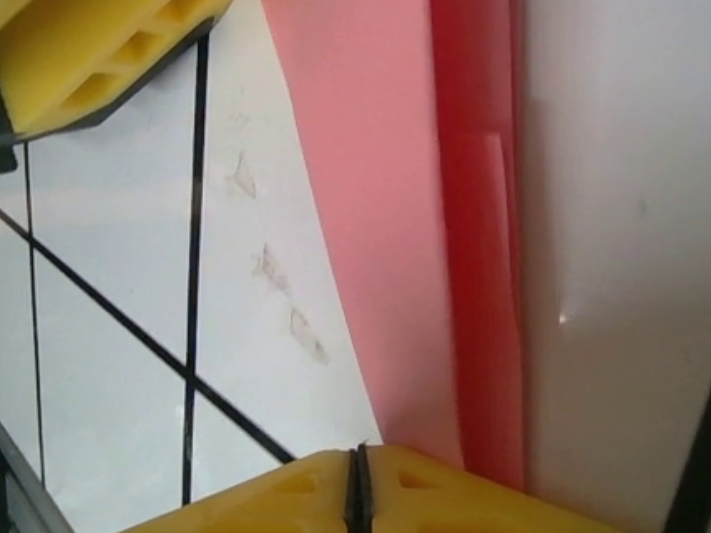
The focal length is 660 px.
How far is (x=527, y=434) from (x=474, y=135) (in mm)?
39

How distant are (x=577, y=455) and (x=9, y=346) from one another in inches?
9.24

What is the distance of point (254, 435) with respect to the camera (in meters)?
0.133

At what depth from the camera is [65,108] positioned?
0.350ft

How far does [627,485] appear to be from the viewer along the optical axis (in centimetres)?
7.6

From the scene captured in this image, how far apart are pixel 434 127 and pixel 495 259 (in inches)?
0.72

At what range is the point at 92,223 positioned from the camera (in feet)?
0.570

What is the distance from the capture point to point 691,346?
68 mm

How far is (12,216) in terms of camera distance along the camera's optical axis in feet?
0.729

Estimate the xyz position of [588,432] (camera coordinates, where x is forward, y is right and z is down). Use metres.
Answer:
(0.079, 0.028, 0.020)

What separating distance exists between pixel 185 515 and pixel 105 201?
11.3cm

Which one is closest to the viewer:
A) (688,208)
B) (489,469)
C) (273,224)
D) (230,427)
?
(688,208)

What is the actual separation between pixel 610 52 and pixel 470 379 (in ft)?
0.143

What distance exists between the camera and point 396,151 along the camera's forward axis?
88 mm

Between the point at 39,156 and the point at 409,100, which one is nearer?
the point at 409,100

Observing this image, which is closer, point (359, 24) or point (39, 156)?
point (359, 24)

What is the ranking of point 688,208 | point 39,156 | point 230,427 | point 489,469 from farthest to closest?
1. point 39,156
2. point 230,427
3. point 489,469
4. point 688,208

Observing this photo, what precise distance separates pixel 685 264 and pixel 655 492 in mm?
26

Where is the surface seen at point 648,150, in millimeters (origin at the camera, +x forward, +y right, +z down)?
(68, 30, -12)

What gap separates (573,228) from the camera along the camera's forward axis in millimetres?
75

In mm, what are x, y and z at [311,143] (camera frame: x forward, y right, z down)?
(101, -7, -19)

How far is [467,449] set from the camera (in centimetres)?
9.0

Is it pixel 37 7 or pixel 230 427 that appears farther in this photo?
pixel 230 427
